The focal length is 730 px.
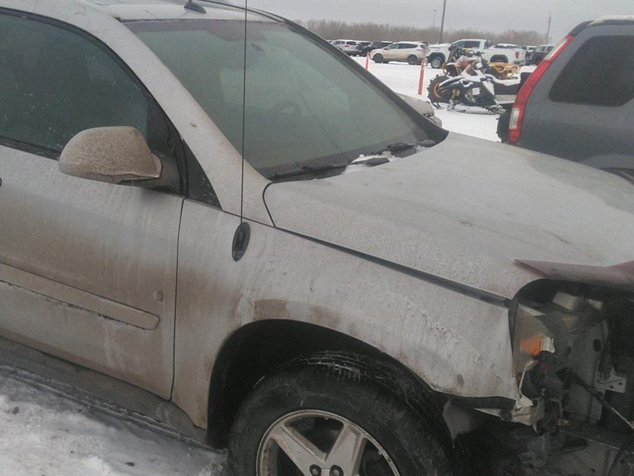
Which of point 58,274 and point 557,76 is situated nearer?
point 58,274

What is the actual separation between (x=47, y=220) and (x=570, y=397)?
1928 mm

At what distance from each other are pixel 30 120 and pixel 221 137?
2.81ft

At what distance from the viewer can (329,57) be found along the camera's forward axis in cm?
373

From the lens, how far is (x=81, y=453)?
9.65ft

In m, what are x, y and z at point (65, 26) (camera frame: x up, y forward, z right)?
(0.83, 2.79, -0.99)

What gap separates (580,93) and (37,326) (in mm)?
4198

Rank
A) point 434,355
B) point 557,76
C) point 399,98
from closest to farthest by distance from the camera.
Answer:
point 434,355 < point 399,98 < point 557,76

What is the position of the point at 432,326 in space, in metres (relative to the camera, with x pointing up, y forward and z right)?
(-0.25, 2.12, 0.33)

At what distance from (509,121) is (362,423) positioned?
3.98 m

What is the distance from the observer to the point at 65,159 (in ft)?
7.68

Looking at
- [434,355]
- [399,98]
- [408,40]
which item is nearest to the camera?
[434,355]

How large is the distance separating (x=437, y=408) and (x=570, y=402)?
0.45 metres

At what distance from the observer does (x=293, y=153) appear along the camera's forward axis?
2721mm

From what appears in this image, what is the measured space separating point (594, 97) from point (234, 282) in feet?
12.8

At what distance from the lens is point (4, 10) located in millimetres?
2927

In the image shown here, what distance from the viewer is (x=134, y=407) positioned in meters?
2.69

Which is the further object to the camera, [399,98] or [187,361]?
[399,98]

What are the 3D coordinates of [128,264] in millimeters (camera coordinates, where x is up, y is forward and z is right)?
(-94, 2550, -678)

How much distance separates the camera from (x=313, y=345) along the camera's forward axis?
99.3 inches

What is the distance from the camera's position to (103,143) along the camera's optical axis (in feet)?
7.66

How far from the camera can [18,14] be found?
289cm

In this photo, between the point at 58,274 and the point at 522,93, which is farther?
the point at 522,93
